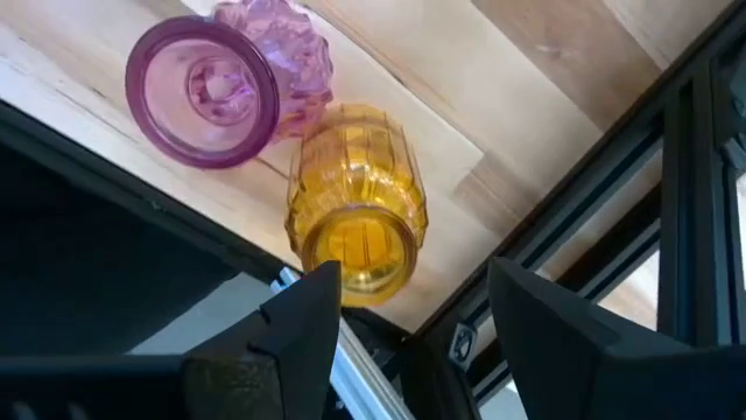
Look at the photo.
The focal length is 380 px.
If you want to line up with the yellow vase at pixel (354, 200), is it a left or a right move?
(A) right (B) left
(B) left
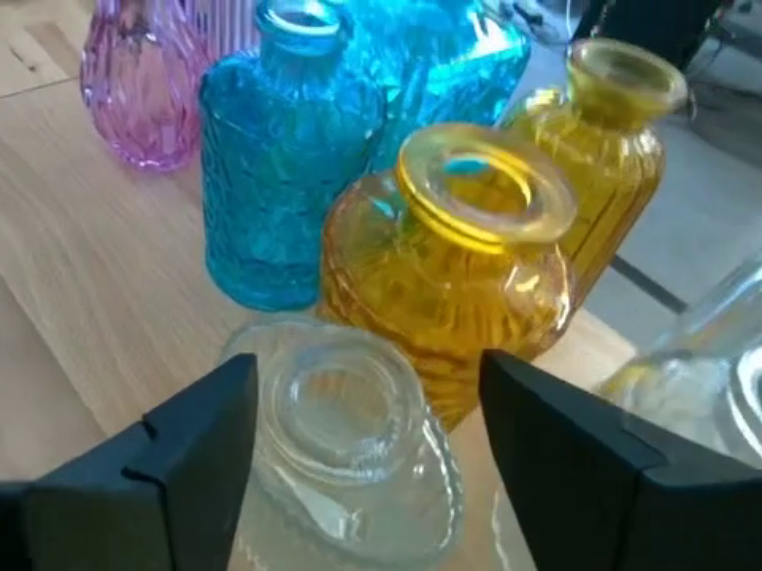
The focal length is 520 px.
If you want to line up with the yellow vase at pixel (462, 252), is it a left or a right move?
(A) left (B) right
(B) right
